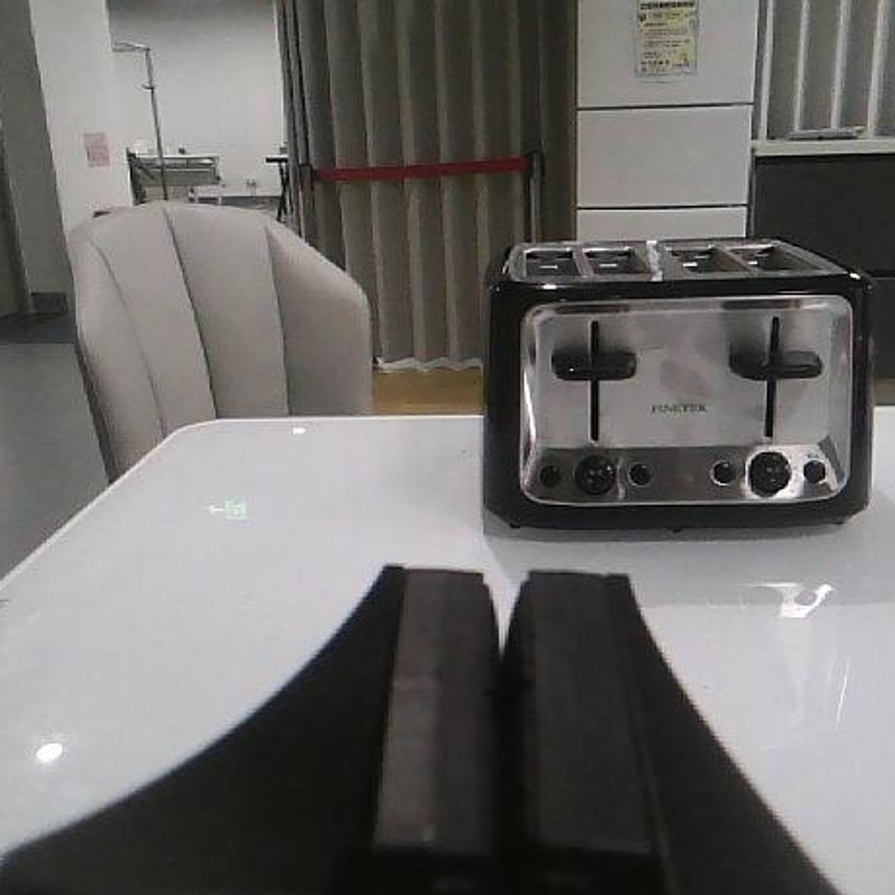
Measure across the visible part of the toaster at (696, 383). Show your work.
True size ~ 25.0 cm
Endpoints: (486, 383), (870, 383)
Size in the image = 870 - 486 = 384 px
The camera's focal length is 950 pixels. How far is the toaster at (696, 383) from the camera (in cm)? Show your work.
Depth = focal length * true size / size in the image = 950 * 25.0 / 384 = 61.8 cm
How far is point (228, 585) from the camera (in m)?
0.602
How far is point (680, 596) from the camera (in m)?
0.568
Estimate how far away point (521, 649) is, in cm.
9.8
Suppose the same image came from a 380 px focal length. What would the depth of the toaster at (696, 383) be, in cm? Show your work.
Depth = focal length * true size / size in the image = 380 * 25.0 / 384 = 24.7 cm
